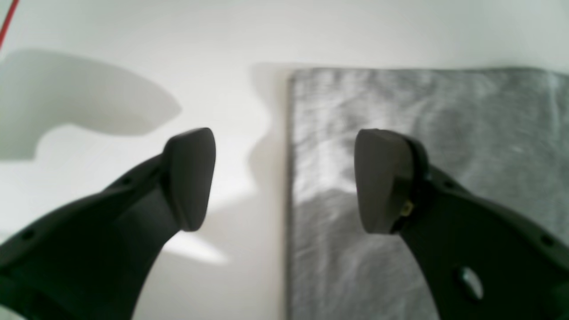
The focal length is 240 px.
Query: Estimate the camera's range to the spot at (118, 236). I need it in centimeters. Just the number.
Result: 6.1
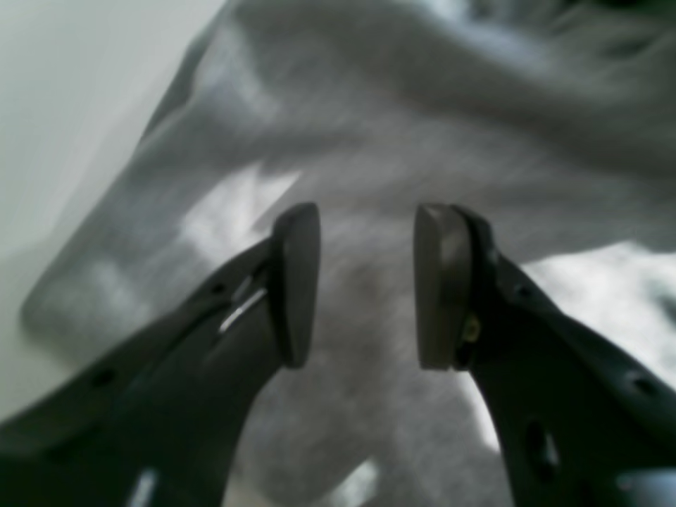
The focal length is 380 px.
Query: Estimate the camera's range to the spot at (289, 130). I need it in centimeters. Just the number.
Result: 18.7
